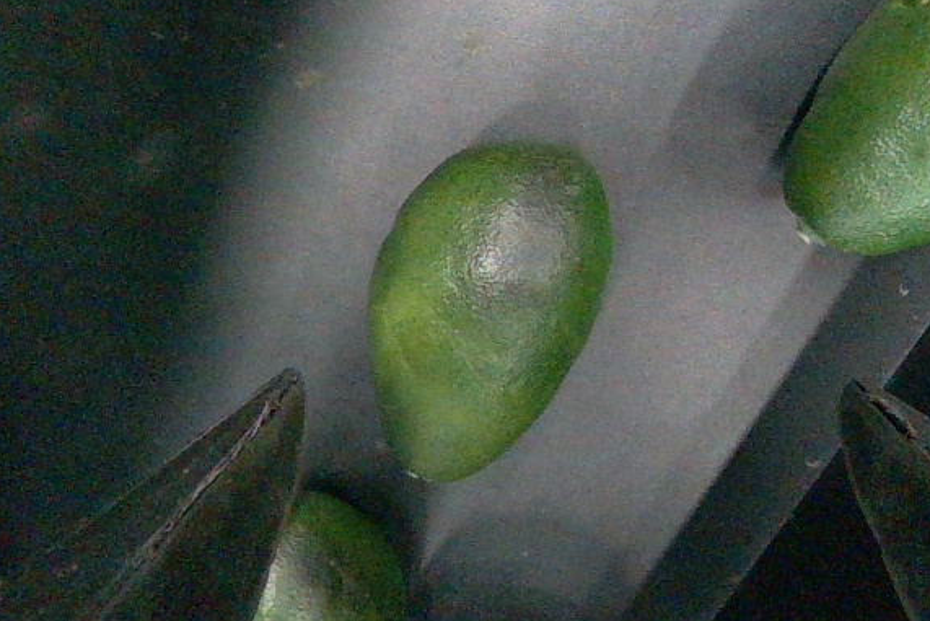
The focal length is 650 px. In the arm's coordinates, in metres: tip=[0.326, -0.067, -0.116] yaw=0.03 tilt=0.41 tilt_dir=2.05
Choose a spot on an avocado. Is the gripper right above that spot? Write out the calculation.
Avocado: at (491, 303)
Spot straight below the gripper: (591, 319)
Error right in the picture ≈ -0.021 m
Error up in the picture ≈ 0.005 m
Picture right, in the arm's axes = (cos(yaw), sin(yaw)) = (cos(0.03), sin(0.03)) = (1.000, 0.030)
Picture up, in the arm's axes = (-sin(yaw), cos(yaw)) = (-0.030, 1.000)
Move = error right * picture right + error up * picture up = -0.021 * (1.000, 0.030) + 0.005 * (-0.030, 1.000) = (-0.021, 0.004) m
Goal = tip + move = (0.326, -0.067) + (-0.021, 0.004) = (0.305, -0.063) m
Length of the move = sqrt((-0.021)^2 + 0.004^2) = 0.021 m
Lined up (within 0.02 m)? 0.021 >= 0.02, so no
